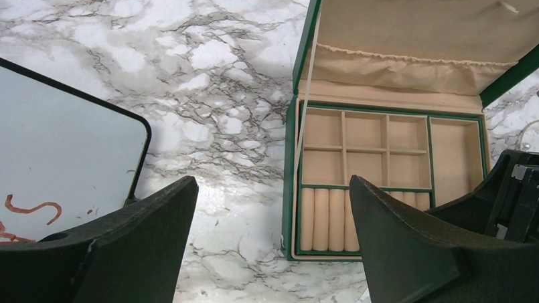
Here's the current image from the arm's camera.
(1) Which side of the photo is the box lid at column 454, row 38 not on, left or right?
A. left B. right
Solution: A.
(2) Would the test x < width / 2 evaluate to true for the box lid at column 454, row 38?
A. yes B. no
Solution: B.
